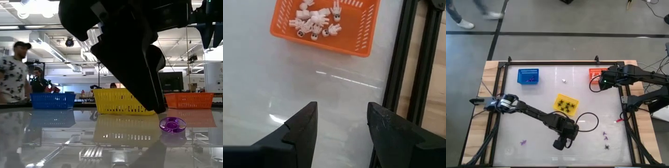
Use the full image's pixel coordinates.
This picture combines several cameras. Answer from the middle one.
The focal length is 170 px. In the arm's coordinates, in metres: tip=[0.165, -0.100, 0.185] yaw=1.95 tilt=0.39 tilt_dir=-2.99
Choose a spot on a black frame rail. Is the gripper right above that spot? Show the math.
Black frame rail: at (400, 68)
Spot straight below the gripper: (326, 95)
Gap right in the image: about 0.135 m
Gap up in the image: about 0.050 m
Image right, in the arm's axes = (cos(yaw), sin(yaw)) = (cos(1.95), sin(1.95)) = (-0.370, 0.929)
Image up, in the arm's axes = (-sin(yaw), cos(yaw)) = (-0.929, -0.370)
Move = gap right * image right + gap up * image up = 0.135 * (-0.370, 0.929) + 0.050 * (-0.929, -0.370) = (-0.096, 0.107) m
New position = tip + move = (0.165, -0.100) + (-0.096, 0.107) = (0.069, 0.007) m
Distance to move = sqrt((-0.096)^2 + 0.107^2) = 0.144 m
Lined up (within 0.02 m)? 0.144 >= 0.02, so no
